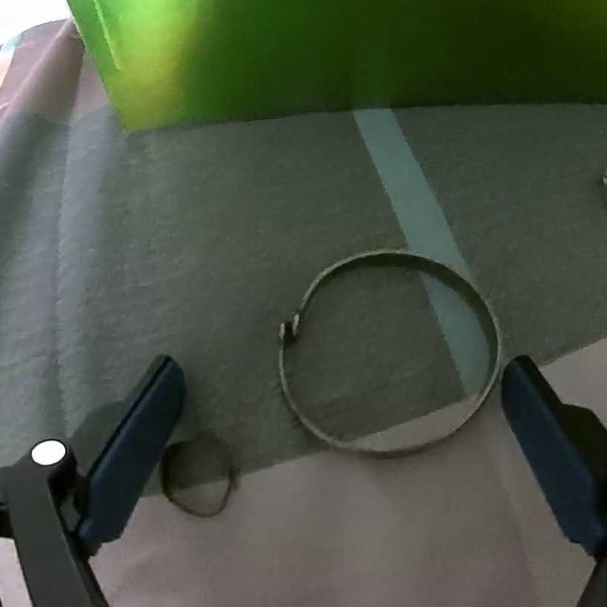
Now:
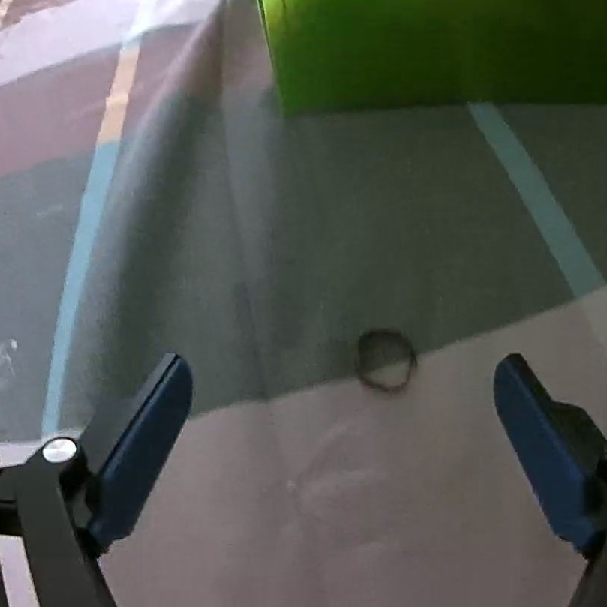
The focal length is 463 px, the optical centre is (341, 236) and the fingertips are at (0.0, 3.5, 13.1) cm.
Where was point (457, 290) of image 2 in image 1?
[298, 382]
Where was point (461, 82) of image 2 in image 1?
[357, 81]
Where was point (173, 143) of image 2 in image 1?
[5, 178]
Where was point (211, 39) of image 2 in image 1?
[71, 39]
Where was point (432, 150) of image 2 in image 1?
[298, 177]
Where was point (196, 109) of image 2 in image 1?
[40, 129]
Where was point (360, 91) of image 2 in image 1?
[221, 98]
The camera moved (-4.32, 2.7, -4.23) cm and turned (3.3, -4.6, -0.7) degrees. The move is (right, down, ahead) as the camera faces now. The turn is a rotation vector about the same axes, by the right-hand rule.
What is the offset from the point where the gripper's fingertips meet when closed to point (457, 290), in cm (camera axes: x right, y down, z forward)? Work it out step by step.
Same point in image 1: (298, 382)
Lens distortion: small
Without the rotation = (298, 382) rotated by (-3.3, 4.6, 0.7) degrees = (333, 411)
Shift in x = 333 - 457 = -124 px
Pixels from centre = 333 - 341 = -8 px
Depth = (focal length * move right - pixels from centre * move ahead) / shift = (463 * (-4.32) - (-8) * (-4.23)) / (-124) = (-2000.16 - 33.84) / (-124) = -2034 / (-124) = 16.4 cm
Right of the camera = (x - centre x) * depth / focal length = (457 - 341) * 16.4 / 463 = 4.1 cm
Down from the camera = (y - centre y) * depth / focal length = (290 - 236) * 16.4 / 463 = 1.9 cm
Offset = (right, down, depth) - fingertips = (4.1, 1.9, 16.4) - (0.0, 3.5, 13.1) = (4.1, -1.6, 3.3) cm
Would closing now pinch that exact spot? no
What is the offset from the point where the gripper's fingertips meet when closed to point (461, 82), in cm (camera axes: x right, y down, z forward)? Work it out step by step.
Same point in image 1: (357, 81)
Lens distortion: too large to triangulate
Depth by eye ~ 20.9 cm
Right of the camera ~ 5.8 cm
Down from the camera ~ -7.4 cm
Offset = (right, down, depth) - fingertips = (5.8, -7.4, 20.9) - (0.0, 3.5, 13.1) = (5.8, -10.9, 7.8) cm
Would closing now pinch that exact spot? no
